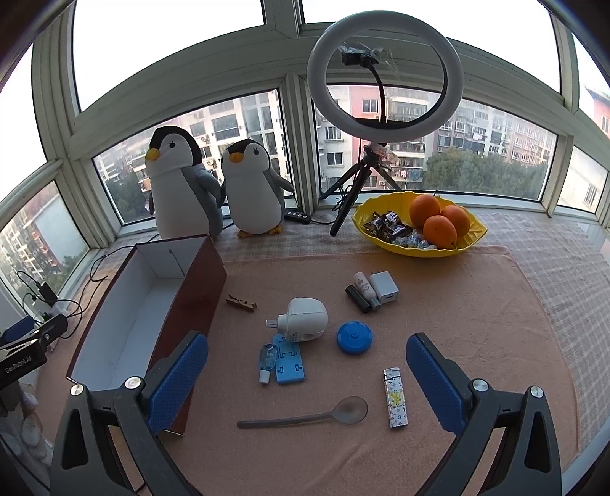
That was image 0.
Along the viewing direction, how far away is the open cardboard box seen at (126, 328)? 34.3 cm
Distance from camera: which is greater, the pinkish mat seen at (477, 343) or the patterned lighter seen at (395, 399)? the pinkish mat
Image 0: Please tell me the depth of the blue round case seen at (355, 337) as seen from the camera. 31.1 cm
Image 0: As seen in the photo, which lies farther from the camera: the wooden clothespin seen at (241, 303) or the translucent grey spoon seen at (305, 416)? the wooden clothespin
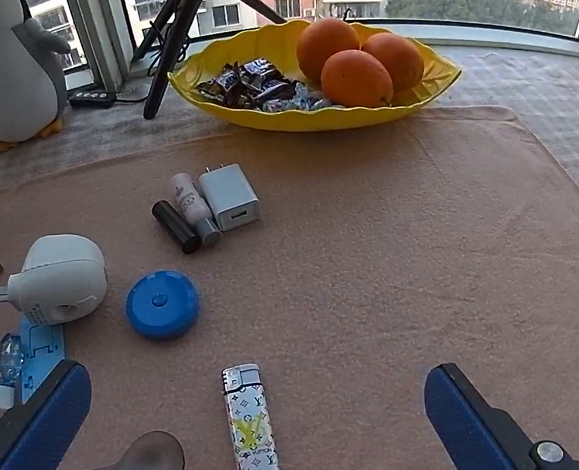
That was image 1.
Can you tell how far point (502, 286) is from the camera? 26.7 cm
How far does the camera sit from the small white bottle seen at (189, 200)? 29.9 cm
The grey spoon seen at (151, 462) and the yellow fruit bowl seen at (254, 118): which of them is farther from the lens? the yellow fruit bowl
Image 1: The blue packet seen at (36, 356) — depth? 22.8 cm
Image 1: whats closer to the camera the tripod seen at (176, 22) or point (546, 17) the tripod seen at (176, 22)
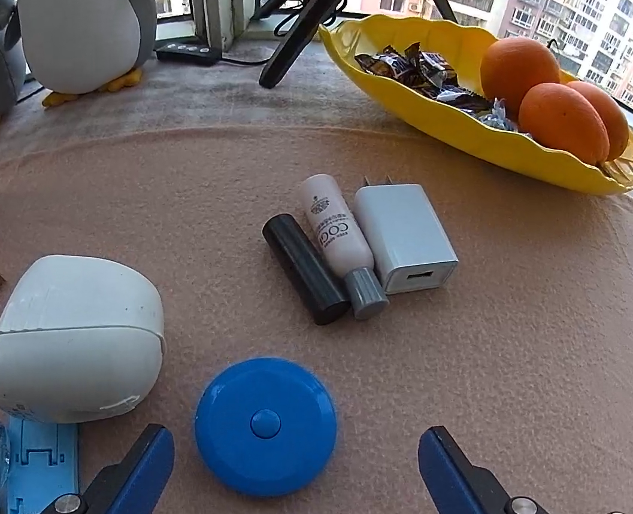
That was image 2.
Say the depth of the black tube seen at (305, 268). 15.0 cm
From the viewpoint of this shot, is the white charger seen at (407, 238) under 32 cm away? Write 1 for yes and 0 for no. 1
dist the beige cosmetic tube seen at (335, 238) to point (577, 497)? 16.4 cm
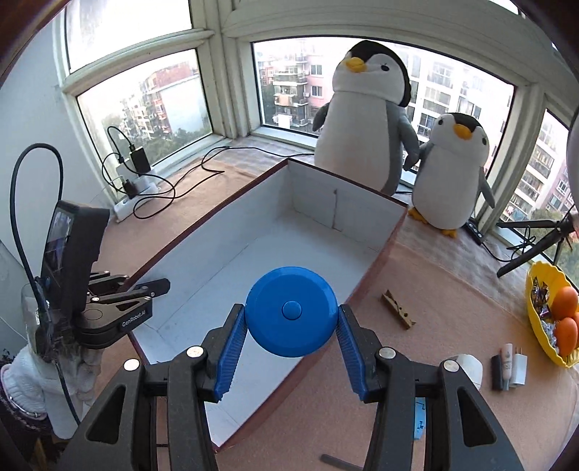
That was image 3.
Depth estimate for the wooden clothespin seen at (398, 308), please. 25.3 cm
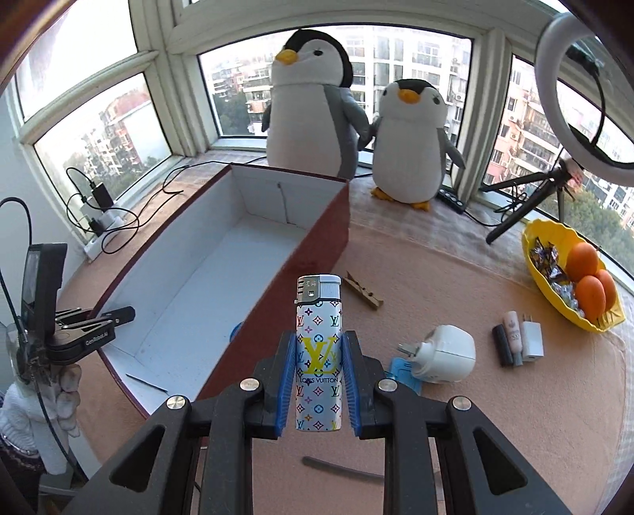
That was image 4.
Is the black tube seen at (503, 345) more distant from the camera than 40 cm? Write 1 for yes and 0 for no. 0
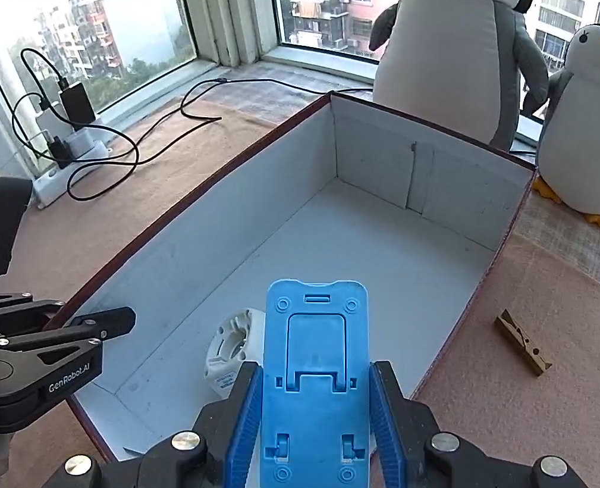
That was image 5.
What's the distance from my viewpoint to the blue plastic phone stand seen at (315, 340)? 12.0 cm
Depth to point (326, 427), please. 10.6 cm
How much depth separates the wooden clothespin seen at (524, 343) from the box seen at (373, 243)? 8.9 cm
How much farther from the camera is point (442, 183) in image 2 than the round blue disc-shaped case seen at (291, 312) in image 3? 10.5 cm
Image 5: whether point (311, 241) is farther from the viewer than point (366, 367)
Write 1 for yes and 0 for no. 1
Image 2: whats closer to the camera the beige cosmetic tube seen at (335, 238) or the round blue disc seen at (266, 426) the round blue disc
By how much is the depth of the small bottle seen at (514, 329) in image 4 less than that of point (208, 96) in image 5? 33.9 cm
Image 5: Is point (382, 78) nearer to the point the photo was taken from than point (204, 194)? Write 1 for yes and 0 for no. 0
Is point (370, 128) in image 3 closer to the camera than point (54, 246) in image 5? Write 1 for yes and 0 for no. 1
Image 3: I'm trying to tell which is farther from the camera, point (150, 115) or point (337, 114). point (150, 115)
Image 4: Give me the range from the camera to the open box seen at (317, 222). 22.7 cm
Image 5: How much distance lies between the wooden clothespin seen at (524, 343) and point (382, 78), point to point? 31.6 cm
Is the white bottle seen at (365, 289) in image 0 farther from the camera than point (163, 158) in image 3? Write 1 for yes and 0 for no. 0
